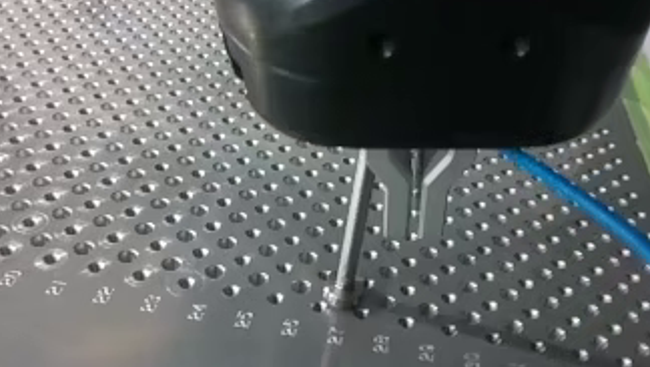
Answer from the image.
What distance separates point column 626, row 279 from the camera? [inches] Approx. 12.3 in
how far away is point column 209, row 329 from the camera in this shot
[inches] Approx. 10.1 in
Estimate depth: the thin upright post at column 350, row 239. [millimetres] Approx. 257 mm
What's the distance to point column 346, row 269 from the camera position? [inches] Approx. 10.5 in
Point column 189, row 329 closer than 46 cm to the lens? Yes
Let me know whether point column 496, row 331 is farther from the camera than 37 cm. No
